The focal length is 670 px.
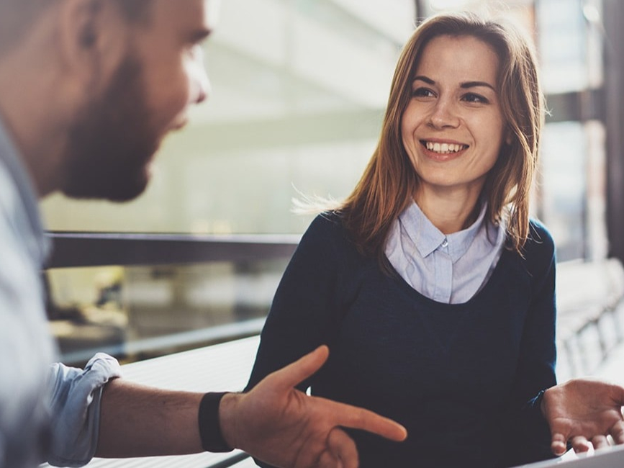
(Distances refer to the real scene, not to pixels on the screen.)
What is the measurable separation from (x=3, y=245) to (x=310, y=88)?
3276 mm

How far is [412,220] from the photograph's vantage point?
127 centimetres

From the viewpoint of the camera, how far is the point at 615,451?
659 mm

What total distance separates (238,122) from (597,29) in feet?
19.7

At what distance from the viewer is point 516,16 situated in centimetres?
150

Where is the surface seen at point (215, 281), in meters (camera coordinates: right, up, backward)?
(-0.62, -0.30, -4.35)

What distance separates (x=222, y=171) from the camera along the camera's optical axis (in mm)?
3104

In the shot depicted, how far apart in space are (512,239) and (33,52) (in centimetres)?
101

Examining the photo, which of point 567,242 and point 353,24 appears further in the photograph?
point 567,242

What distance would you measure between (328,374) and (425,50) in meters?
0.63

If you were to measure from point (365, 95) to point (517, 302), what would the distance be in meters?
2.80

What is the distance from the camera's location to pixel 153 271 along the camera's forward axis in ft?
12.6

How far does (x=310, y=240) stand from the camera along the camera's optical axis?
3.83 ft

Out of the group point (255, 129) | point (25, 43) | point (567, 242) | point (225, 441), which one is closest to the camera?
point (25, 43)

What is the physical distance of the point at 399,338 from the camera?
3.75ft

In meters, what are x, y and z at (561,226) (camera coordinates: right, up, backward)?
(2.67, 0.08, -7.05)

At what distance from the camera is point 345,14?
149 inches

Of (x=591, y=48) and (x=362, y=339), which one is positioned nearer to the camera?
(x=362, y=339)

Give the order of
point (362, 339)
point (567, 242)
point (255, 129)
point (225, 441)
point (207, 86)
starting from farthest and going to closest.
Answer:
point (567, 242), point (255, 129), point (362, 339), point (225, 441), point (207, 86)

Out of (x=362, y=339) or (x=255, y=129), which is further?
(x=255, y=129)

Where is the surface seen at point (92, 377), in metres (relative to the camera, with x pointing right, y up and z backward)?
(-0.27, -0.18, -0.85)

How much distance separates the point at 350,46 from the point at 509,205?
259 cm

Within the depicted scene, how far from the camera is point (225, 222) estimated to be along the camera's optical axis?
3160 millimetres
